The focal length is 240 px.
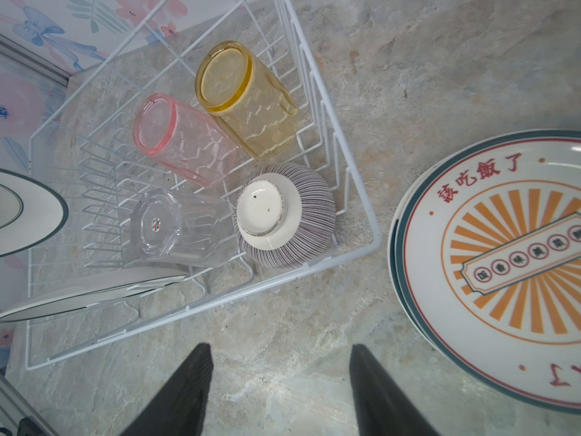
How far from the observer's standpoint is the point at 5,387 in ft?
1.742

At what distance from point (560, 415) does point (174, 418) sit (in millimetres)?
271

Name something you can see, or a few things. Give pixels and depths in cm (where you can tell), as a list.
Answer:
- sunburst plate [527,264]: 18.5 cm
- white wire dish rack [187,309]
- bowl [286,219]: 21.4 cm

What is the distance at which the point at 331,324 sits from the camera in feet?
0.856

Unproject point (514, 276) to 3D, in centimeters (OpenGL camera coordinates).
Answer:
(16.4, -4.0, -18.8)

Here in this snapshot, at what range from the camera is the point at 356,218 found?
26.5 cm

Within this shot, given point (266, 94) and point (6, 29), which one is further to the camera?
point (6, 29)

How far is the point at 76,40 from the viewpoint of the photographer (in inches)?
20.51

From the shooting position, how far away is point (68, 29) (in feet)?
1.619

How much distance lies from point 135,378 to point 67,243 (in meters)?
0.321

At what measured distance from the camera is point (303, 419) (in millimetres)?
259

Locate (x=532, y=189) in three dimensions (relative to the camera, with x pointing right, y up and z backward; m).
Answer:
(0.178, 0.020, -0.188)

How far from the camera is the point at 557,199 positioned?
0.597 feet

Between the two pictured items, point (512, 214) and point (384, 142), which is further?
point (384, 142)

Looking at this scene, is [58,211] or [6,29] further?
[6,29]

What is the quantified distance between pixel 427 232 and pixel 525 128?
0.394 ft

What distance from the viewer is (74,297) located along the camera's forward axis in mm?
207

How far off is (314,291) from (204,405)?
19.6cm
